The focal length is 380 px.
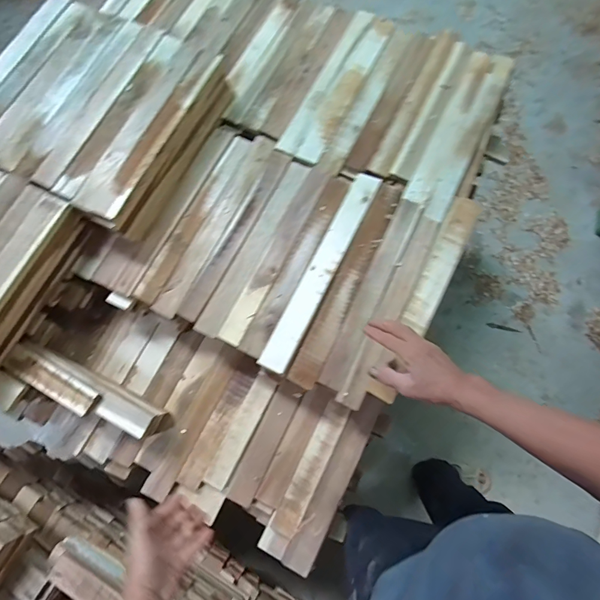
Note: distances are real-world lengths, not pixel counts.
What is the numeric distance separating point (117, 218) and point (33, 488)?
0.654 m

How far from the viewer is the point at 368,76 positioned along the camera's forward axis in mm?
893

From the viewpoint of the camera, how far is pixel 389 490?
1.246m

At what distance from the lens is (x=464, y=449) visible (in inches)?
52.83

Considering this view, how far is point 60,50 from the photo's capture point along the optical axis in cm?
81.2

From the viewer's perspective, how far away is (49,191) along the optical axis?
0.722 m

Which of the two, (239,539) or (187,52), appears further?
(239,539)

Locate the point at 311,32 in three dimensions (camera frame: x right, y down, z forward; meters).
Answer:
(0.029, -0.672, 0.947)

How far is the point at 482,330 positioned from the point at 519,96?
1111 mm

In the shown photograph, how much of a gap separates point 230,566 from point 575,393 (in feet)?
4.366

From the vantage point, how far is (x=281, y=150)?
2.764ft

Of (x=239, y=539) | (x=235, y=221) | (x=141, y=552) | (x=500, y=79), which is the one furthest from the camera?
(x=239, y=539)

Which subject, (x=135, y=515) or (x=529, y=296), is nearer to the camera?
(x=135, y=515)

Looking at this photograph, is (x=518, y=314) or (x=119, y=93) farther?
(x=518, y=314)

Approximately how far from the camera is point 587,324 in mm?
1495

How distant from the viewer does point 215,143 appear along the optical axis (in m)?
0.844

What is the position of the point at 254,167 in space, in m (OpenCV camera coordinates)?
(-0.099, -0.290, 0.827)

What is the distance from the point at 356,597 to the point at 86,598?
1.664ft

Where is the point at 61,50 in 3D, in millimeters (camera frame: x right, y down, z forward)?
(-514, -537, 812)

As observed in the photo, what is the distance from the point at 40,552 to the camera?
2.539ft

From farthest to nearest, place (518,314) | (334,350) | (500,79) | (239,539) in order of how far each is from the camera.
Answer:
(518,314), (239,539), (500,79), (334,350)

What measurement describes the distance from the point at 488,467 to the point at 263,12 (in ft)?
5.114

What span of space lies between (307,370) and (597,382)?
1.357 metres
